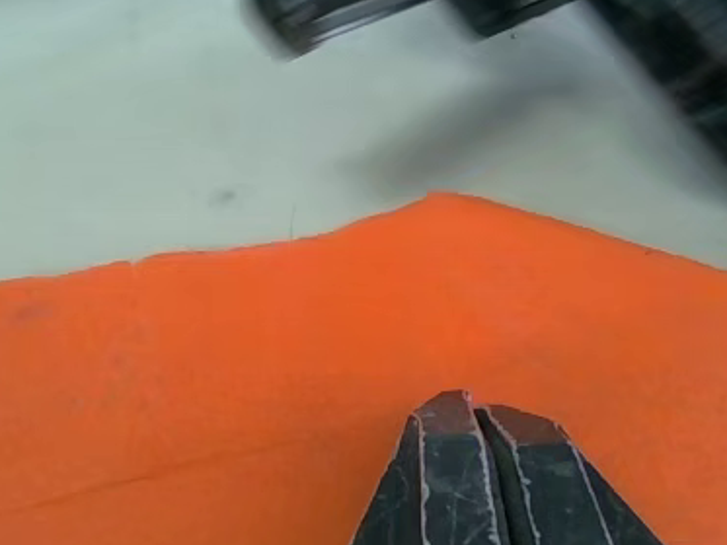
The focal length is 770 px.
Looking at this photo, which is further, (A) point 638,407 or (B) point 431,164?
(B) point 431,164

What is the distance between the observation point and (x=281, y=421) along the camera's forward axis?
0.109 meters

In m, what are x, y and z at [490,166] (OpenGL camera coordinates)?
(0.024, 0.020, -0.146)

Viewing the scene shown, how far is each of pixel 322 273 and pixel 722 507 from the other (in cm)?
7.1

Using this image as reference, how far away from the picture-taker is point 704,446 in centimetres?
9.9

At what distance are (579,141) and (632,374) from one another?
5.6 centimetres

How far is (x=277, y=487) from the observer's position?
102 mm

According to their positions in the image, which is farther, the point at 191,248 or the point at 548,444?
the point at 191,248

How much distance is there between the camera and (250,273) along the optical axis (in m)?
0.130

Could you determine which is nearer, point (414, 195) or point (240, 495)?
point (240, 495)

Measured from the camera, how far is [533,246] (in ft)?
0.432

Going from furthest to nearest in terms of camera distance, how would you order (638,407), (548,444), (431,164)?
1. (431,164)
2. (638,407)
3. (548,444)

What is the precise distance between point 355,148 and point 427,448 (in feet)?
0.288

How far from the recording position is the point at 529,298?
123 millimetres

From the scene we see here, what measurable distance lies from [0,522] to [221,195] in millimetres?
68

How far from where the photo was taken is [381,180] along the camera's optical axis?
0.146 metres

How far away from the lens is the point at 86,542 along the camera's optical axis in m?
0.097

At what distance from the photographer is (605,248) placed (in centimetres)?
13.0

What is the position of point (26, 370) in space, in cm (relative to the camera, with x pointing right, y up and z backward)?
(-5.0, -1.5, -11.7)

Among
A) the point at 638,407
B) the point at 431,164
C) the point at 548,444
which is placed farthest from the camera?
the point at 431,164

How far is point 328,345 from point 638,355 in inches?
1.86

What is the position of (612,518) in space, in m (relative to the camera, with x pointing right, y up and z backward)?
(0.023, -0.022, -0.066)
